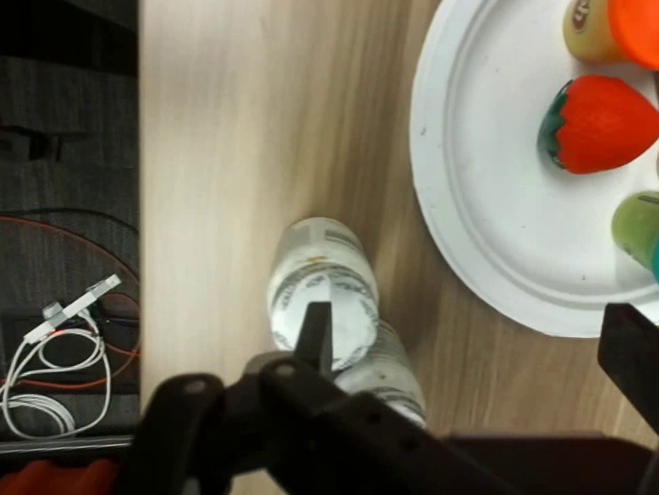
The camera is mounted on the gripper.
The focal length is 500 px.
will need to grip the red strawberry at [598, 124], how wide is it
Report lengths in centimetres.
It measures about 4.1 centimetres.
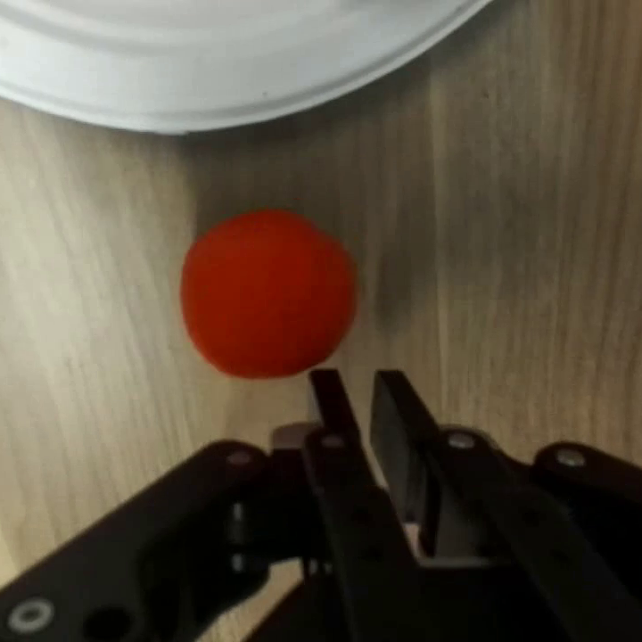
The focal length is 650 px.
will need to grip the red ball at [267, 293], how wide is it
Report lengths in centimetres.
It measures about 4.1 centimetres.
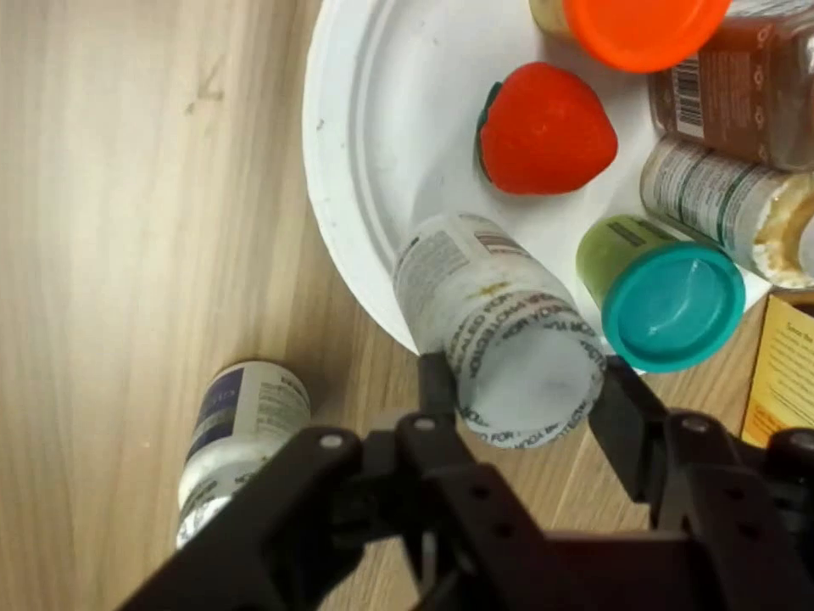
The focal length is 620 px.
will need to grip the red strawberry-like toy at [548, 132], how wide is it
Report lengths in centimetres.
It measures about 4.3 centimetres.
